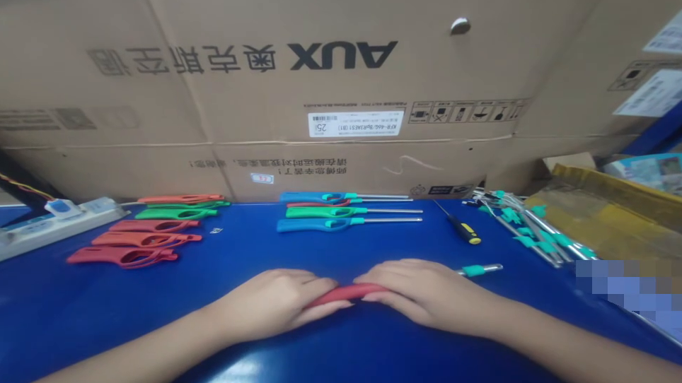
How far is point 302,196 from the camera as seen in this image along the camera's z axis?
44.7cm

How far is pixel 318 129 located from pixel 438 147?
209 mm

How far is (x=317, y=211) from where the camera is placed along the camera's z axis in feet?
1.427

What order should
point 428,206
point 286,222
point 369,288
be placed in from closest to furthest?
point 369,288, point 286,222, point 428,206

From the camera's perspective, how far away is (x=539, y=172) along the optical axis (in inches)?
19.95

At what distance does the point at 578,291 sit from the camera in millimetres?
344

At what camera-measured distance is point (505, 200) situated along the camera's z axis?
1.568 ft

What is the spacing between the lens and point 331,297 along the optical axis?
23.1cm

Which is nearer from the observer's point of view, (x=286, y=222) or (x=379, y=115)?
(x=379, y=115)

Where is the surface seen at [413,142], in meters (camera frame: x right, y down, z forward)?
(0.120, -0.108, 0.399)

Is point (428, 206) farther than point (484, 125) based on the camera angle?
Yes

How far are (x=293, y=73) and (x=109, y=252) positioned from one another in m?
0.441

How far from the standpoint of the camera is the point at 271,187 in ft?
1.498

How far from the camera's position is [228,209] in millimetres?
443

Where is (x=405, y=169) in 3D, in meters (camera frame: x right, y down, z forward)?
(0.119, -0.053, 0.445)

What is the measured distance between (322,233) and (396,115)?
27.7 cm

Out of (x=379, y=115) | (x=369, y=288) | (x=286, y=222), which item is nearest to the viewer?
(x=369, y=288)

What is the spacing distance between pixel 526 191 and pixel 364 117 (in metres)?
0.446

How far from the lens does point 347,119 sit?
359 millimetres

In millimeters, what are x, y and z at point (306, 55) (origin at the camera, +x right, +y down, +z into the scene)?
(-45, -224, 294)

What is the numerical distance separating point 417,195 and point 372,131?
0.214 metres

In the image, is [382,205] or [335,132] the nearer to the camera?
[335,132]

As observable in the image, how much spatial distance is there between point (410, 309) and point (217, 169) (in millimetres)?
413
